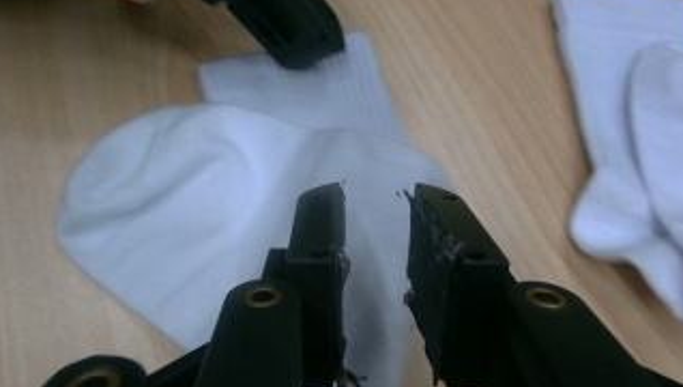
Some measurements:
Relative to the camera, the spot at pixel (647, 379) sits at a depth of 5.5 centimetres.
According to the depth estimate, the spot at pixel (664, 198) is 18.2 centimetres from the camera.
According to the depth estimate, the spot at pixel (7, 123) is 17.0 centimetres from the camera.
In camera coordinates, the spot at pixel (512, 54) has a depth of 21.5 centimetres.
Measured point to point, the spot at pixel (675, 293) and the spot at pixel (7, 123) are 24.1 centimetres apart.
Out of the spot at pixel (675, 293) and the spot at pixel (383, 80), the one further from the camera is the spot at pixel (383, 80).
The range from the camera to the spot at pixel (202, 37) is 19.7 centimetres.
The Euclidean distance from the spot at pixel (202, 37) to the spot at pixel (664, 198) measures 19.6 centimetres.
